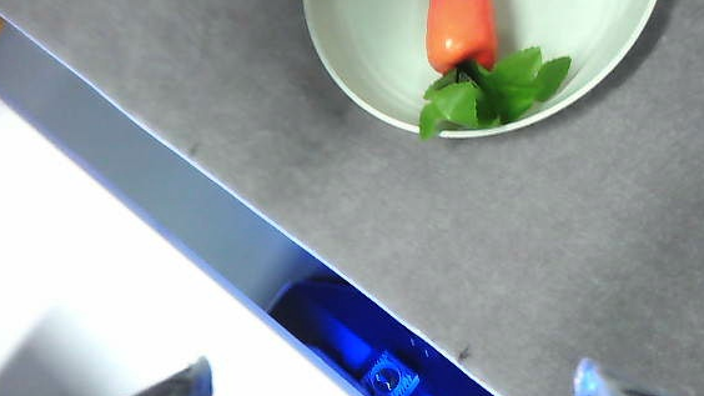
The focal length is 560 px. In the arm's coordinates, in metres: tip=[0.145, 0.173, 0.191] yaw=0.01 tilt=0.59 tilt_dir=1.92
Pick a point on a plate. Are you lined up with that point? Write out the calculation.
Plate: pixel (352, 33)
Spot straight below the gripper: (467, 371)
Error right in the picture ≈ -0.069 m
Error up in the picture ≈ 0.209 m
Picture right, in the arm's axes = (cos(yaw), sin(yaw)) = (cos(0.01), sin(0.01)) = (1.000, 0.010)
Picture up, in the arm's axes = (-sin(yaw), cos(yaw)) = (-0.010, 1.000)
Move = error right × picture right + error up × picture up = -0.069 × (1.000, 0.010) + 0.209 × (-0.010, 1.000) = (-0.071, 0.208) m
New position = tip + move = (0.145, 0.173) + (-0.071, 0.208) = (0.074, 0.381) m
Distance to move = √((-0.071)² + 0.208²) = 0.220 m
Lined up (within 0.02 m)? 0.220 ≥ 0.02, so no
